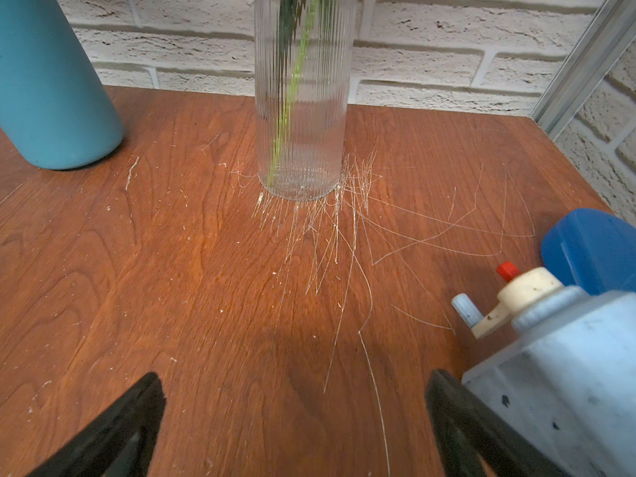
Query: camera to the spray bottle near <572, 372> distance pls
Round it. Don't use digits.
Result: Eleven centimetres.
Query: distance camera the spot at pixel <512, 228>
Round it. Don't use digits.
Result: Twenty-six centimetres.
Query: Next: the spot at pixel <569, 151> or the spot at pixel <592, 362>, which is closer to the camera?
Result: The spot at pixel <592, 362>.
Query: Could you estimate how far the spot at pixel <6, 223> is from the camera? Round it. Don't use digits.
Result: Twenty-two centimetres.
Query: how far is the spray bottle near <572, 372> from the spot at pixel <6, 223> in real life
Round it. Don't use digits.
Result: Thirty-nine centimetres.
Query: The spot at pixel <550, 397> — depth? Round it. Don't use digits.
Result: Twelve centimetres.
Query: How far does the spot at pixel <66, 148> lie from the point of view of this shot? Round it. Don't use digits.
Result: Twenty-four centimetres.
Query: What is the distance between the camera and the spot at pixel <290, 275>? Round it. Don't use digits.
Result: Twenty-one centimetres.
